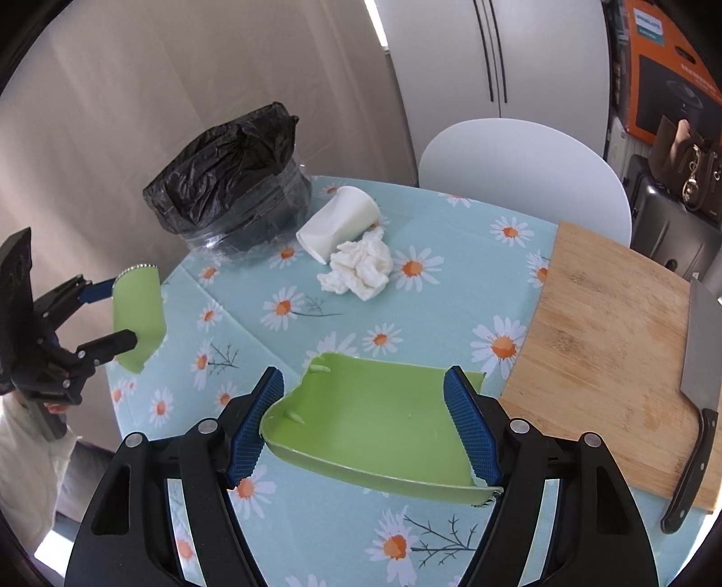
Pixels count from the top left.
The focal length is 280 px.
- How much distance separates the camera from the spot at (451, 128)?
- 40.8 cm
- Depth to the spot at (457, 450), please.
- 10.2 cm
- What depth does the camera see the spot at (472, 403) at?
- 8.3 cm
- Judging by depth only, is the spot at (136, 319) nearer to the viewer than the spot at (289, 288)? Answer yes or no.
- yes
